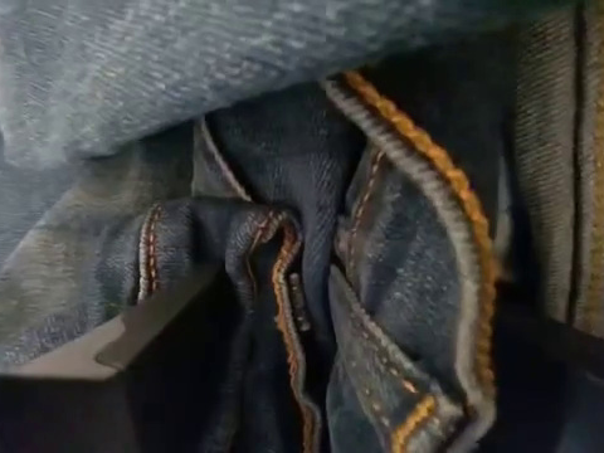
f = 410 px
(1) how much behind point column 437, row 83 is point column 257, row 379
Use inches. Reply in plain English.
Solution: Point column 257, row 379 is farther by 0.9 inches.
